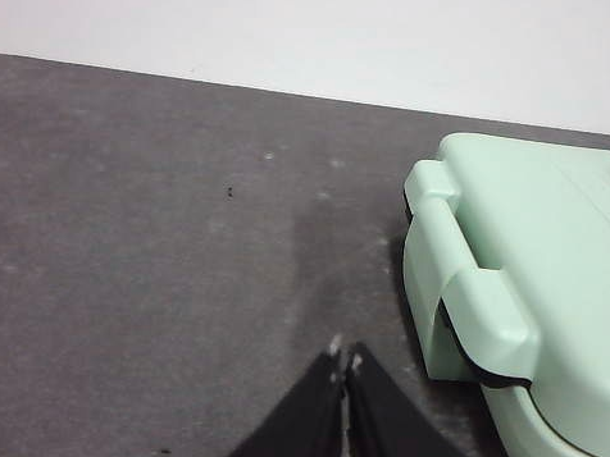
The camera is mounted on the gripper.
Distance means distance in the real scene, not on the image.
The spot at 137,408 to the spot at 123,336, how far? They're about 4.9 cm apart.
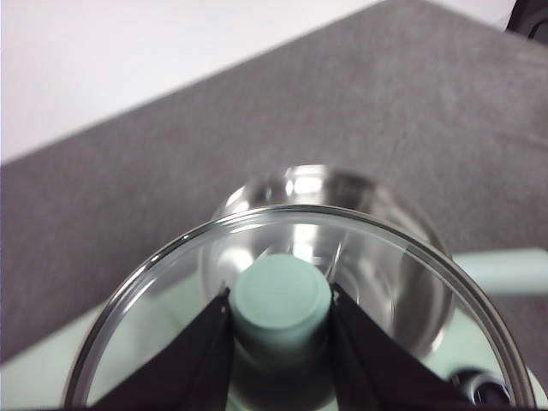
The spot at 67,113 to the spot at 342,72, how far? They're about 39.5 cm apart.
